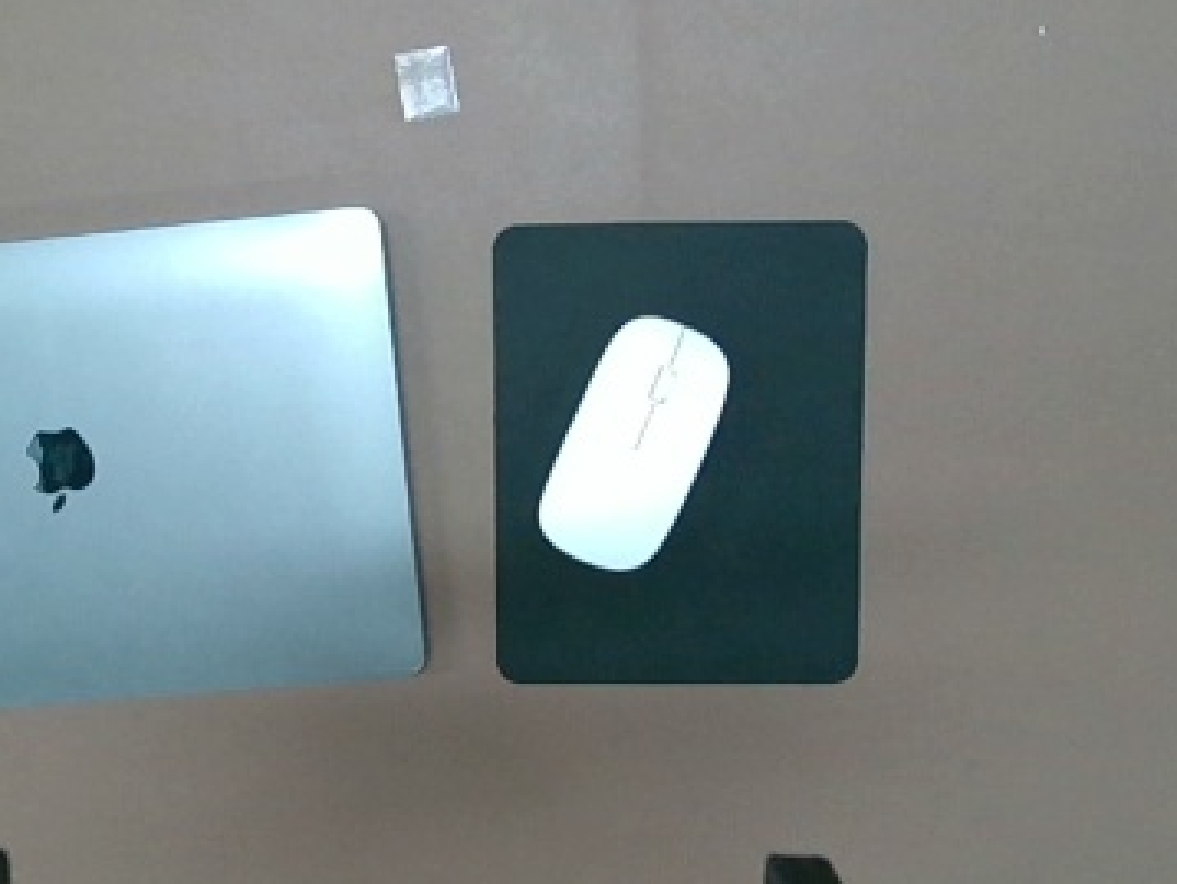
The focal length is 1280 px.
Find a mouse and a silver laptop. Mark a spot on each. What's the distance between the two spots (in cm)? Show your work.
Mouse: at (639, 438), depth ≈ 56.4 cm
Silver laptop: at (60, 471), depth ≈ 56.6 cm
Offset across the image ≈ 25.7 cm
Depth offset = 56.6 - 56.4 = 0.2 cm
Straight-line distance = sqrt(offset across the image^2 + depth offset^2) = sqrt(25.7^2 + 0.2^2) = 25.7 cm
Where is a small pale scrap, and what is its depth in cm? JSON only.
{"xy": [419, 70], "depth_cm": 55.2}
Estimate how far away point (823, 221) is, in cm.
55.2
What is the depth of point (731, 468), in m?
0.566
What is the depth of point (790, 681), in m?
0.575
